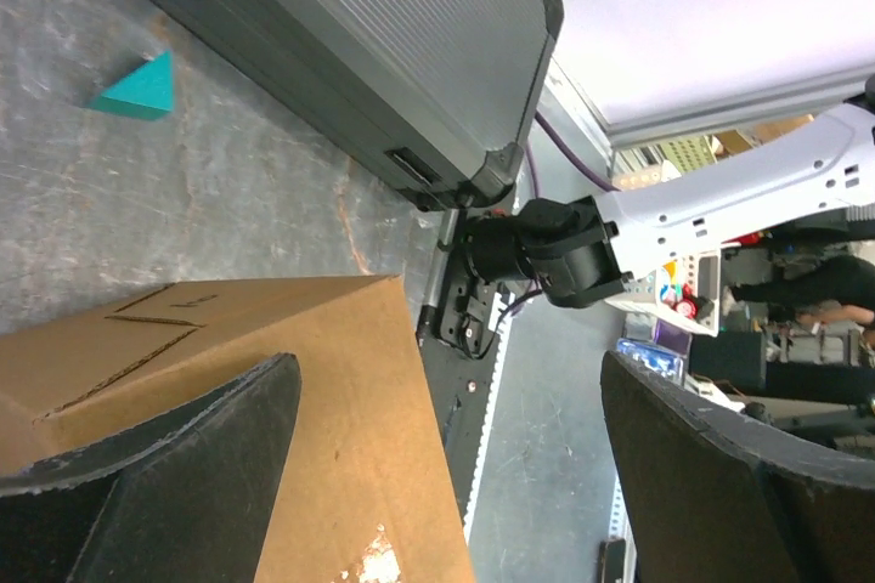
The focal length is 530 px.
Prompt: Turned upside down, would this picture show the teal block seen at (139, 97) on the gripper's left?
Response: no

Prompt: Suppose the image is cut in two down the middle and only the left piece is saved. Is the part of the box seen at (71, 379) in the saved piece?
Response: yes

